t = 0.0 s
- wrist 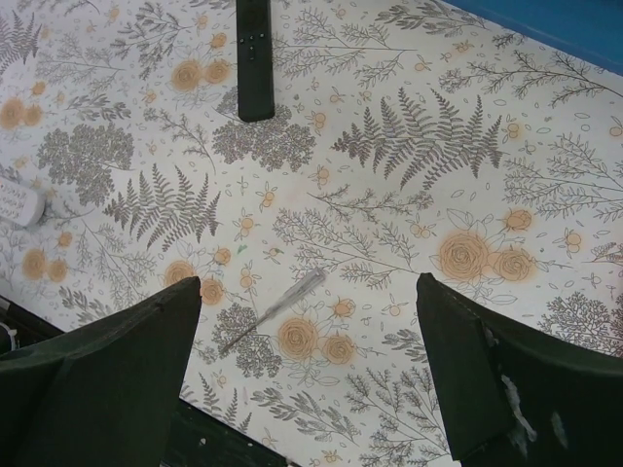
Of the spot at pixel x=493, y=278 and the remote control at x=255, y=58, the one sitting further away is the remote control at x=255, y=58.
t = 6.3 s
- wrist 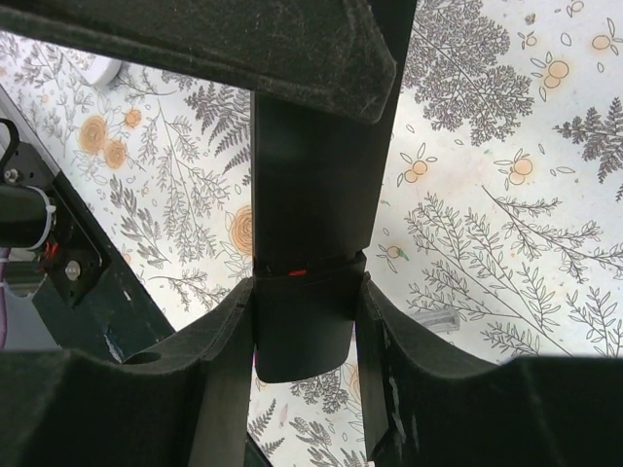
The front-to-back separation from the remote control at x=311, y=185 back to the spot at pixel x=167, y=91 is 9.4 in.
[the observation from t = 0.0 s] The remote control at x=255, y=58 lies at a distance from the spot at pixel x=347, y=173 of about 6.4 in.
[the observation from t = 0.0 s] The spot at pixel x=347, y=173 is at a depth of 14.8 in.
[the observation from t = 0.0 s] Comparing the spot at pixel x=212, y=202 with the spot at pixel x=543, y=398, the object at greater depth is the spot at pixel x=212, y=202.
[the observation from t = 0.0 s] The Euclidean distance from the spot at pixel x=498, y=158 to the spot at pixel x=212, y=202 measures 11.3 in.
